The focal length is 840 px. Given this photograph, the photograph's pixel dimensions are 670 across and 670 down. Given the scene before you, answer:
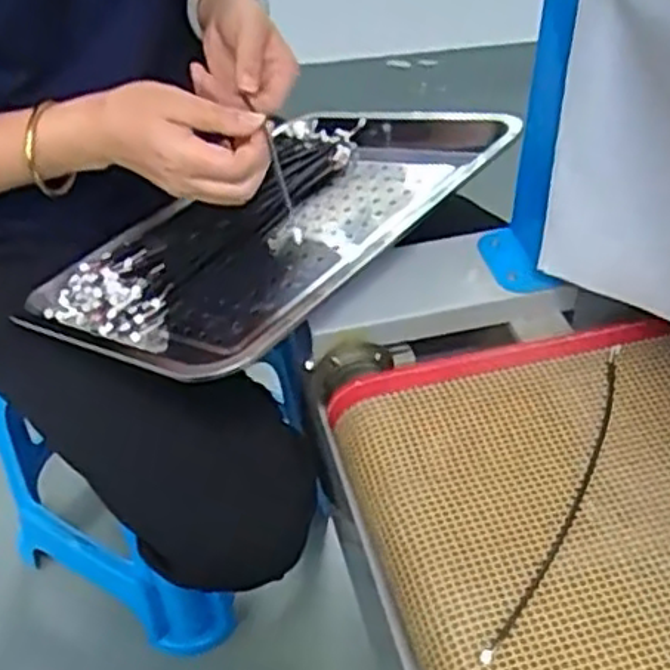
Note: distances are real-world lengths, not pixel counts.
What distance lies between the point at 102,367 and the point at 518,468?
0.339 metres

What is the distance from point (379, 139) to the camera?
0.849 metres

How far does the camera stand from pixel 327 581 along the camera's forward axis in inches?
43.73

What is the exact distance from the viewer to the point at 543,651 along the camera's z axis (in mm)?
441

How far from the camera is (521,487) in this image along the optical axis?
1.733 feet

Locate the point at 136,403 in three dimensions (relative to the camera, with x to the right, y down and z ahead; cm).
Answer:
(-15.7, 5.6, 66.6)

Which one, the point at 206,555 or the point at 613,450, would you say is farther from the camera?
the point at 206,555

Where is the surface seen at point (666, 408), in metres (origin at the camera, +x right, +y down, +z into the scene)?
(0.229, 0.052, 0.569)

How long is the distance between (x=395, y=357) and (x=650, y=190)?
0.738 ft

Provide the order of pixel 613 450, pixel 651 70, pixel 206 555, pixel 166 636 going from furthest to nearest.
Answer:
pixel 166 636 → pixel 206 555 → pixel 613 450 → pixel 651 70

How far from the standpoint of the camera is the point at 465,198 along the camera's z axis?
2.886ft

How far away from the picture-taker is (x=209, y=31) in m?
0.767

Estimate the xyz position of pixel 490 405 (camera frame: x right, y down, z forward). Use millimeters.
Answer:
(108, 50, 574)

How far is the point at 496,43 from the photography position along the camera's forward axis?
6.567 feet

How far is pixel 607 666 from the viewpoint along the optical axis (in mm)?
431

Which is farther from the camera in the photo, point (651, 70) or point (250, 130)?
point (250, 130)

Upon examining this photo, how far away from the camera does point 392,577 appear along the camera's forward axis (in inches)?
19.74

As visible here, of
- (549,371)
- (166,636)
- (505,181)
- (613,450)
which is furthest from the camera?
(166,636)

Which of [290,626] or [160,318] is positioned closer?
[160,318]

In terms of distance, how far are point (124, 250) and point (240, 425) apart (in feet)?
0.594

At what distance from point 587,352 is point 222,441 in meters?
0.286

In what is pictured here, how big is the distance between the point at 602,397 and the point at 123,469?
0.379m

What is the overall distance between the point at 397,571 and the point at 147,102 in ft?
1.207
